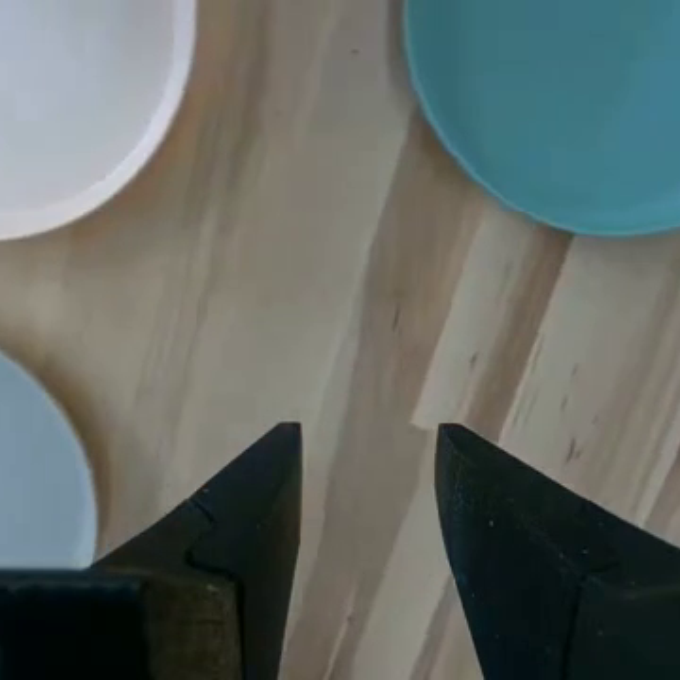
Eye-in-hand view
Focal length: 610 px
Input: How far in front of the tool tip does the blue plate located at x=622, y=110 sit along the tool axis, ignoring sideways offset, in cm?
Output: 19.2 centimeters along the approach axis.
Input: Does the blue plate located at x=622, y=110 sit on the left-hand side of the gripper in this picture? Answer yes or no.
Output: No.
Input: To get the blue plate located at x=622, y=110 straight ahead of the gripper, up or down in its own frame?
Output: The gripper should go up.
